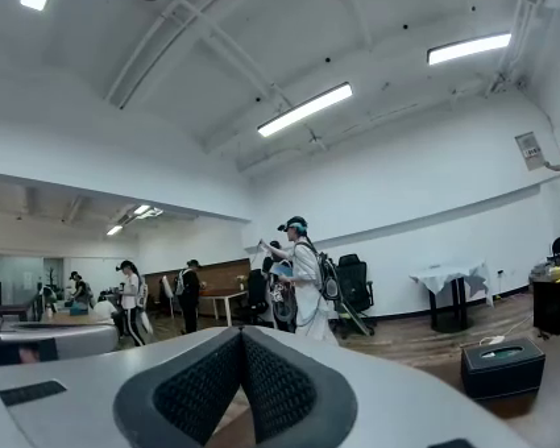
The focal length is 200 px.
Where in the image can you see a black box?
(504,366)

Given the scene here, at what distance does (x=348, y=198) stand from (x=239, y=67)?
2550mm

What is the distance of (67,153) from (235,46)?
2042 mm

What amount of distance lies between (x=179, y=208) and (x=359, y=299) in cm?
298.2

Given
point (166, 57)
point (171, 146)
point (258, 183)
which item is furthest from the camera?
point (258, 183)

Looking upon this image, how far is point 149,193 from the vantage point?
215.1 cm

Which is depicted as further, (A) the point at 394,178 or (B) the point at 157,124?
(A) the point at 394,178

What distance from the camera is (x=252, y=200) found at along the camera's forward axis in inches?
166.64

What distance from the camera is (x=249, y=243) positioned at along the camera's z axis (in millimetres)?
4034

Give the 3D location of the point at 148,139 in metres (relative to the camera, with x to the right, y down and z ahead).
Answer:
(-1.766, -1.204, 2.254)

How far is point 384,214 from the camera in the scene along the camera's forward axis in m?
3.113

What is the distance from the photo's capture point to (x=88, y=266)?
177.74 inches

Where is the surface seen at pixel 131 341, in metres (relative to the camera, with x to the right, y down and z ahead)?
(-2.700, 2.252, 2.743)

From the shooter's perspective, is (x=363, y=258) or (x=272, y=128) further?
(x=363, y=258)

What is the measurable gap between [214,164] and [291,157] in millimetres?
1491

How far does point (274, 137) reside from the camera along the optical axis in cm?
344.4

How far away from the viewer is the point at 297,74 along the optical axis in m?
2.352

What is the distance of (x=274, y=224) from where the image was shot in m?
3.999
